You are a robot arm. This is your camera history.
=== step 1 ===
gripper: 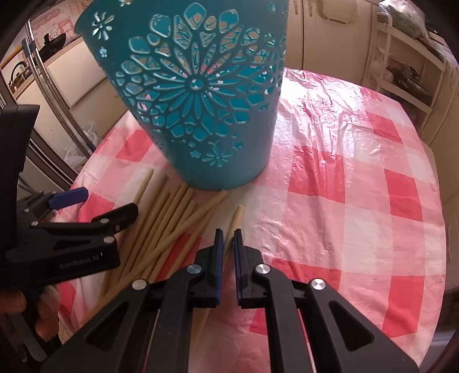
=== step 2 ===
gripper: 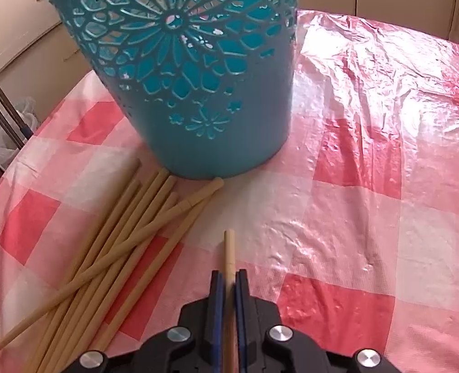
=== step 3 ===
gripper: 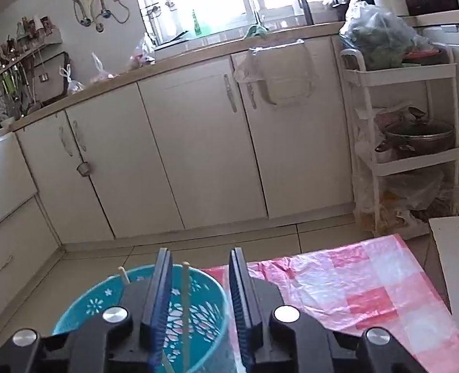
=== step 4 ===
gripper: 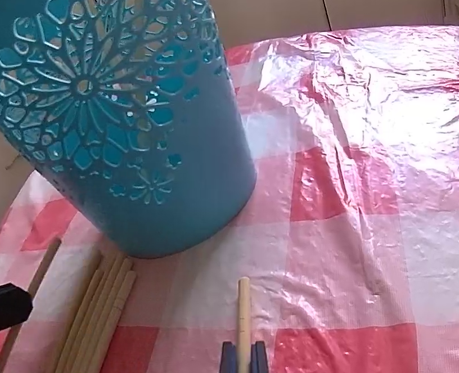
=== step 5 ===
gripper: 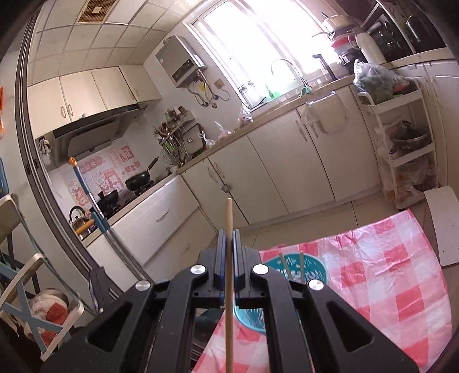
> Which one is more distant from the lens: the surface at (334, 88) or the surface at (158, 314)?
My answer is the surface at (334, 88).
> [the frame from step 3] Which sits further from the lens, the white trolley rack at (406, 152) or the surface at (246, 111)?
That's the surface at (246, 111).
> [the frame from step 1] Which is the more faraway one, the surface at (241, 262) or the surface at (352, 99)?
The surface at (352, 99) is deeper.
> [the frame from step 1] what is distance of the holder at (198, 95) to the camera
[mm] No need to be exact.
Its depth is about 72 millimeters.
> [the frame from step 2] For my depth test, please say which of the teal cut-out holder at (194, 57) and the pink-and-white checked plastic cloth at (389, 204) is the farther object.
The pink-and-white checked plastic cloth is deeper.
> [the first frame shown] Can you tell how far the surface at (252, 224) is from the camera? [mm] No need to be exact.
Its depth is about 134 millimeters.
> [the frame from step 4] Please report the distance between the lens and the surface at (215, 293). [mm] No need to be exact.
Roughly 150 millimeters.
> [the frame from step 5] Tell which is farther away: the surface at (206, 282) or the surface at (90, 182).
The surface at (90, 182) sits farther back.
